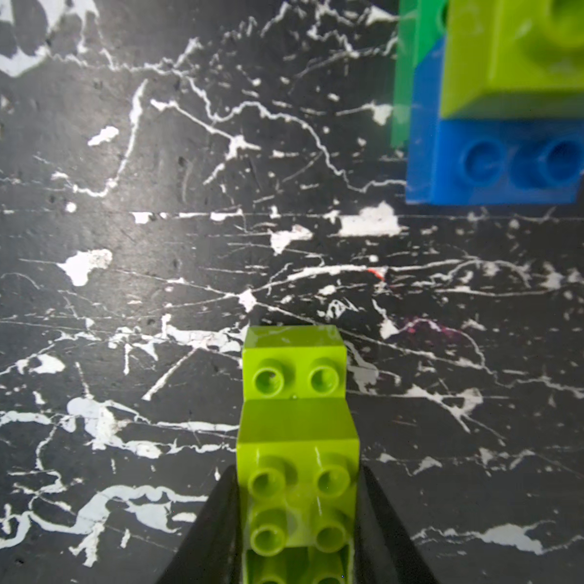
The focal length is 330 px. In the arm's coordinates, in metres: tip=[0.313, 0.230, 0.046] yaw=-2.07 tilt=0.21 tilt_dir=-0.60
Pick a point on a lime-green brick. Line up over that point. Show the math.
Lime-green brick: at (573, 50)
Going straight down, the gripper lands at: (301, 482)
Gap right in the image ≈ 0.036 m
Gap up in the image ≈ 0.093 m
Image right, in the arm's axes = (cos(yaw), sin(yaw)) = (cos(-2.07), sin(-2.07)) = (-0.479, -0.878)
Image up, in the arm's axes = (-sin(yaw), cos(yaw)) = (0.878, -0.479)
Move = gap right · image right + gap up · image up = 0.036 · (-0.479, -0.878) + 0.093 · (0.878, -0.479) = (0.064, -0.076) m
Goal = tip + move = (0.313, 0.230) + (0.064, -0.076) = (0.377, 0.154) m
Distance to move = √(0.064² + (-0.076)²) = 0.099 m
Lined up already (within 0.02 m)? 0.099 ≥ 0.02, so no
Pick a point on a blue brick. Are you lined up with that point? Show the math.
Blue brick: at (502, 162)
Going straight down, the gripper lands at: (301, 482)
Gap right in the image ≈ 0.039 m
Gap up in the image ≈ 0.081 m
Image right, in the arm's axes = (cos(yaw), sin(yaw)) = (cos(-2.07), sin(-2.07)) = (-0.479, -0.878)
Image up, in the arm's axes = (-sin(yaw), cos(yaw)) = (0.878, -0.479)
Move = gap right · image right + gap up · image up = 0.039 · (-0.479, -0.878) + 0.081 · (0.878, -0.479) = (0.052, -0.073) m
Goal = tip + move = (0.313, 0.230) + (0.052, -0.073) = (0.365, 0.157) m
Distance to move = √(0.052² + (-0.073)²) = 0.090 m
Lined up (within 0.02 m)? 0.090 ≥ 0.02, so no
